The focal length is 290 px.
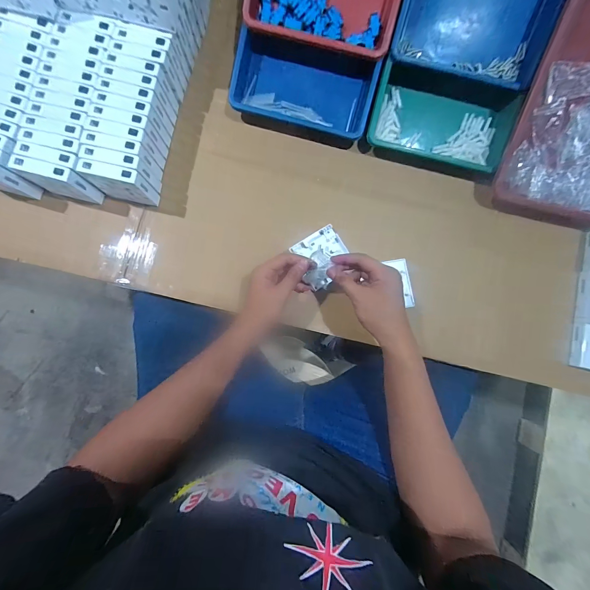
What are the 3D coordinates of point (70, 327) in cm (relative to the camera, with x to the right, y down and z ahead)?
(-95.7, 13.7, 123.1)

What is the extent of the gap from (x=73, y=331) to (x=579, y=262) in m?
1.64

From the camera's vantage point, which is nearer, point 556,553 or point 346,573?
point 346,573

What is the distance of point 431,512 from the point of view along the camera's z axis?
0.34m

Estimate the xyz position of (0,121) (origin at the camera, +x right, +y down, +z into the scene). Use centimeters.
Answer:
(-42.6, -25.1, 41.8)

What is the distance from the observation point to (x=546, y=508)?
1136 millimetres

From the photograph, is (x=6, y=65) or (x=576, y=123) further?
(x=576, y=123)

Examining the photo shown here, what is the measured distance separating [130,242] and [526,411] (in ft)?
5.02

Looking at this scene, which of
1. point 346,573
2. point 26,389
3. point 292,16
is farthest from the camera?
point 26,389

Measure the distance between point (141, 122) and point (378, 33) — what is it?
40.7cm

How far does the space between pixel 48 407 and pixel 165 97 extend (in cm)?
132.8

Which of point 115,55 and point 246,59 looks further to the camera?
point 246,59

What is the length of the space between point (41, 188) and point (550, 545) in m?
1.99

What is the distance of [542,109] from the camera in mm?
484

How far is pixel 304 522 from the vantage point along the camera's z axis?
0.24 m

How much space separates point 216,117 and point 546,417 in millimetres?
1498

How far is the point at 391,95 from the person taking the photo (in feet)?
1.66

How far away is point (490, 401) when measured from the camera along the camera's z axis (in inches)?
48.15

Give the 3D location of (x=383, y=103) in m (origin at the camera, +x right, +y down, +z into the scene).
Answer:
(0.154, -0.334, 0.503)

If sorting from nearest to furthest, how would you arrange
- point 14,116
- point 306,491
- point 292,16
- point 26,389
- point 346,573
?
1. point 346,573
2. point 306,491
3. point 14,116
4. point 292,16
5. point 26,389

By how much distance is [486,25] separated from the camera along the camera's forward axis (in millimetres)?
471

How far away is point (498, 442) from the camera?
122.5 centimetres

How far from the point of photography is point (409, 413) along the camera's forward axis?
0.37 m
